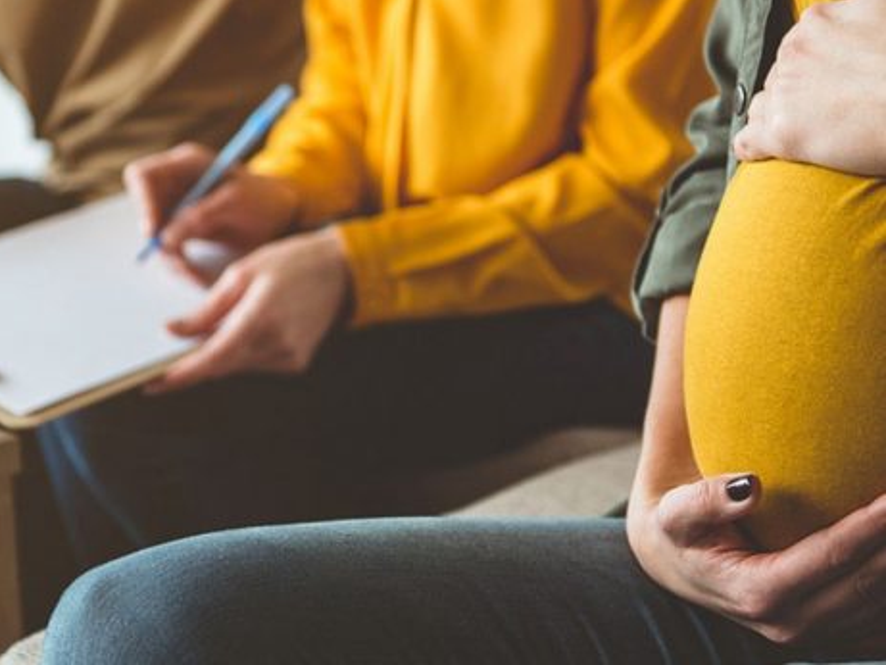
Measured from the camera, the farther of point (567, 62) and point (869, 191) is point (567, 62).
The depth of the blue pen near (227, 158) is 140 cm.
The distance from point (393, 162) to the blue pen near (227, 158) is 11 cm.
